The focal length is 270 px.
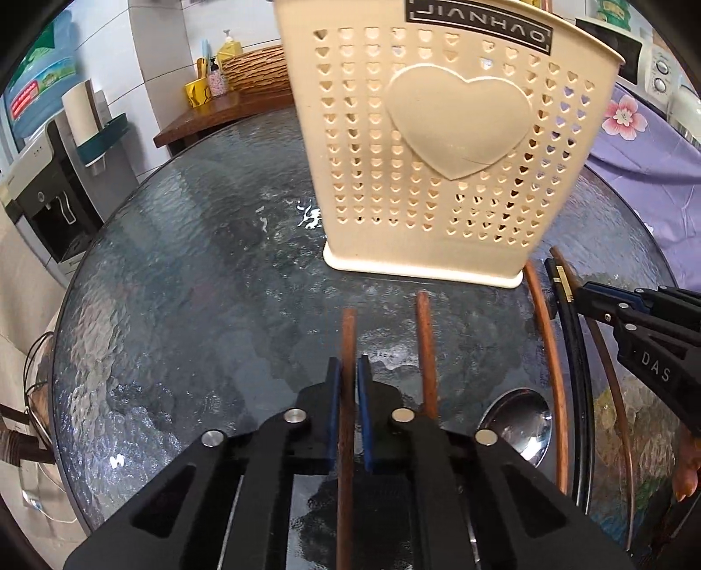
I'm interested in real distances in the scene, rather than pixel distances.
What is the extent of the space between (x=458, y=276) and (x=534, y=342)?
0.064 m

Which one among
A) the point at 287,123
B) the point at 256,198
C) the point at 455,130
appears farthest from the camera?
the point at 287,123

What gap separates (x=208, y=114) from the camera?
0.534 m

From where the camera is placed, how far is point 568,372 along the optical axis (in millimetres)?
118

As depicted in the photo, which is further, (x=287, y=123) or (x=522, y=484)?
(x=287, y=123)

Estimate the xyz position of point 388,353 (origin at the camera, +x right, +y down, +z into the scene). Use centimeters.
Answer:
(2.0, 3.0, 13.7)

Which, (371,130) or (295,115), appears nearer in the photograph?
(371,130)

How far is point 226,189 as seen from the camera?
9.76 inches

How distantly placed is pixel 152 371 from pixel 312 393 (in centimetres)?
12.1

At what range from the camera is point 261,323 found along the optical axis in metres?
0.151

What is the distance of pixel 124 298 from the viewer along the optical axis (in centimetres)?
17.0

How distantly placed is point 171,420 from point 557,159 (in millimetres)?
233

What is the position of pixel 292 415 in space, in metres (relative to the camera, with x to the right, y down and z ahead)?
(-0.019, 0.039, 0.080)

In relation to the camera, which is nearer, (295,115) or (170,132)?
(295,115)

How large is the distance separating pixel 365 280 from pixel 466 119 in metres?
0.110

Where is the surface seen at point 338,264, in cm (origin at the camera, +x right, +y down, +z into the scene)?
(-0.7, -1.9, 16.6)

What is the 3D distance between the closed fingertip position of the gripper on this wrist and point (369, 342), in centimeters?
1.8

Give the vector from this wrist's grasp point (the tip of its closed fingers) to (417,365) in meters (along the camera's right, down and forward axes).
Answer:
(0.035, 0.001, 0.001)

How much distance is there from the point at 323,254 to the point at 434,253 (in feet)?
0.228

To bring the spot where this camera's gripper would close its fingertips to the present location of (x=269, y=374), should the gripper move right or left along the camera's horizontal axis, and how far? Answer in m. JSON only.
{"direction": "left", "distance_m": 0.042}

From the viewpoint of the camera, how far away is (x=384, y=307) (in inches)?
6.03

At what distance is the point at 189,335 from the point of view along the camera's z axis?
14.8 cm

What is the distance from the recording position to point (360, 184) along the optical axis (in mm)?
119

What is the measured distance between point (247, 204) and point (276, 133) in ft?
0.637

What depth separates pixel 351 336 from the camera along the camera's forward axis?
13.8 cm

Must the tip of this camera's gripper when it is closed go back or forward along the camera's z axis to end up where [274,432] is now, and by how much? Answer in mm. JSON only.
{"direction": "back", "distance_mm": 59}

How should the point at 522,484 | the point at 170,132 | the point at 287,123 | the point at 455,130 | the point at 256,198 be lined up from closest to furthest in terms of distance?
the point at 522,484
the point at 455,130
the point at 256,198
the point at 287,123
the point at 170,132
